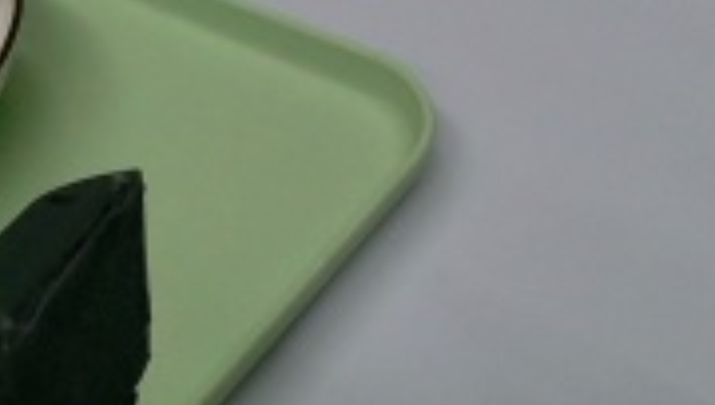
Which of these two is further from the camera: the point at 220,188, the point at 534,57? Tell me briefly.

The point at 534,57 lies farther out.

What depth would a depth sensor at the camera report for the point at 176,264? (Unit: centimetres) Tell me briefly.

Estimated at 21.5 cm.

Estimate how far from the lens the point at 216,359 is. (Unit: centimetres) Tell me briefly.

I'd say 19.6 cm.

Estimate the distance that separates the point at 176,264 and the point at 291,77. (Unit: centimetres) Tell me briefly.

I get 7.5 cm.

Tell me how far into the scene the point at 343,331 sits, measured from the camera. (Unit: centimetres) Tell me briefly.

The camera is 20.4 cm from the point at 343,331.

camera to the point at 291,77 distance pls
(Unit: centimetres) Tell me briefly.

The depth is 26.2 cm.

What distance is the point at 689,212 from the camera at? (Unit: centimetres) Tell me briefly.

22.3 cm from the camera.

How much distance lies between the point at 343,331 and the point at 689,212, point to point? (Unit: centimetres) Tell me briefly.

Close to 9.5 cm.

